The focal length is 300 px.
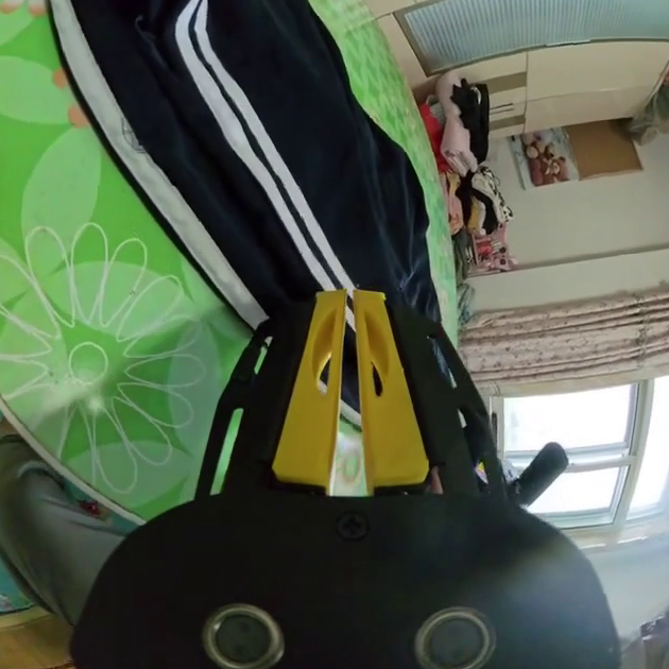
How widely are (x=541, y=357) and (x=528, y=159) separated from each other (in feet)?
5.720

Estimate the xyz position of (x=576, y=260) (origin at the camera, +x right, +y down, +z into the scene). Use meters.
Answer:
(2.065, -0.565, 1.976)

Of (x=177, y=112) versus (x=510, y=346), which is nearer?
(x=177, y=112)

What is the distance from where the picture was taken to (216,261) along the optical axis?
163 millimetres

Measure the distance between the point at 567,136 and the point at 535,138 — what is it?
31.5 centimetres

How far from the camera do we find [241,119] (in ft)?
0.487

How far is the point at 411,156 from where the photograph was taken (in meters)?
0.670

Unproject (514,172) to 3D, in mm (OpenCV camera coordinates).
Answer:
(1639, -1413, 2120)

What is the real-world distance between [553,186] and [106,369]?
10.002 feet

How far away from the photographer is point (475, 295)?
95.22 inches

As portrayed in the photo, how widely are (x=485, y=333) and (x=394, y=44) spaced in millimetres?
2094

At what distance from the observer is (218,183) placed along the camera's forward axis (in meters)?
0.149

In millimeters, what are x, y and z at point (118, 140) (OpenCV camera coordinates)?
(-108, -91, 102)

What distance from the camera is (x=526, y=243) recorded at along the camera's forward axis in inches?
86.46

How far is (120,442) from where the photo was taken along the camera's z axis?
0.120 meters

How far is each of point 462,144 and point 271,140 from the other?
1.548 metres

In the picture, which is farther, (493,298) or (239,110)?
(493,298)

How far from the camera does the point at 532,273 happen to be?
2.165 meters

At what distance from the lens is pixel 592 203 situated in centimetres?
182.1

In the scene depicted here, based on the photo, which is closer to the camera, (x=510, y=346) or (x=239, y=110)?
(x=239, y=110)

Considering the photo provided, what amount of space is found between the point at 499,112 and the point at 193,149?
234.8cm
